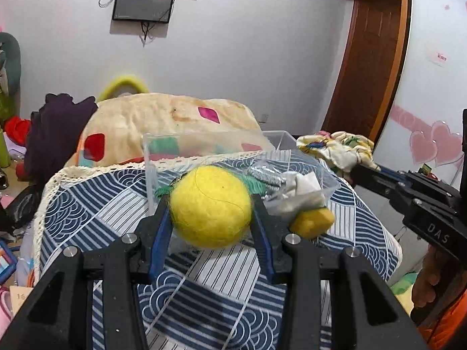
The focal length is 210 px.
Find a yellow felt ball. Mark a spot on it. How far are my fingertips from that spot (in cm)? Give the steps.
Where the fingertips would meet: at (211, 201), depth ≈ 13.1 cm
Yellow felt ball: at (211, 202), depth ≈ 9.7 cm
Forward = object depth - fingertip depth = 9.7 - 13.1 = -3.4 cm
Right of the fingertips ≈ 0.0 cm
Down from the fingertips ≈ -0.8 cm
Distance = √(forward² + right² + down²) = √((-3.4)² + 0.0² + (-0.8)²) = 3.5 cm
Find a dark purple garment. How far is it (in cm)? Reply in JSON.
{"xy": [58, 125], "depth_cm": 54.2}
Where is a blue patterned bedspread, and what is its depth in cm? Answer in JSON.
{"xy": [211, 309], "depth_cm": 16.6}
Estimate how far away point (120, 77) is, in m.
1.34
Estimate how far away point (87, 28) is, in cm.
106.2
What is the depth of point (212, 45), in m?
1.46
